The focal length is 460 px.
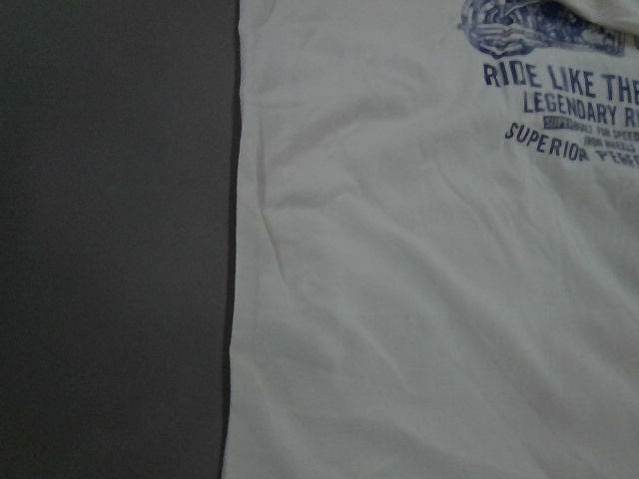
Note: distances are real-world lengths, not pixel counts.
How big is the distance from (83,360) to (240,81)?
148 millimetres

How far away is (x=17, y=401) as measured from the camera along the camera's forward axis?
0.18 metres

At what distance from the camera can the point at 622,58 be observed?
0.28 m

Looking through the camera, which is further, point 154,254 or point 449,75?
point 449,75

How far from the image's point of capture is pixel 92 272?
0.20 m

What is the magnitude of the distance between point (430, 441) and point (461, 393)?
2.6 cm

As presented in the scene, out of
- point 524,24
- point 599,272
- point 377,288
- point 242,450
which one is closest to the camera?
point 242,450

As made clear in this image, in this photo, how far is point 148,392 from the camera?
19.6 cm

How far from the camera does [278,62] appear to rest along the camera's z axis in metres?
0.24

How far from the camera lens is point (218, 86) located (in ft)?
0.76

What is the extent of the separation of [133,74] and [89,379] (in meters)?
0.14

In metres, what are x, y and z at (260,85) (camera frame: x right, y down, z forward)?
(-0.030, -0.079, 0.233)

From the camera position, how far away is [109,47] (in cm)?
22.3

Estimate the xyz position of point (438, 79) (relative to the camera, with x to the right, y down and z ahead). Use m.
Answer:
(0.064, -0.088, 0.252)

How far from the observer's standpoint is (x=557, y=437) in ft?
0.71

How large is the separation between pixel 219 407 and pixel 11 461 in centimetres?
8.1

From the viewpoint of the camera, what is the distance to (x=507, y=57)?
0.26 metres

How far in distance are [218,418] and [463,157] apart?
0.575 feet

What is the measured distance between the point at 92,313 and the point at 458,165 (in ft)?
0.62

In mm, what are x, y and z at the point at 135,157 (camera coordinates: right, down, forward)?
(-85, -39, 215)

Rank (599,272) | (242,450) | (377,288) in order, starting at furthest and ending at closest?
1. (599,272)
2. (377,288)
3. (242,450)

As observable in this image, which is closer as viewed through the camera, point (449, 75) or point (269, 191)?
point (269, 191)

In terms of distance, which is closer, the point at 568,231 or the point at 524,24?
the point at 568,231
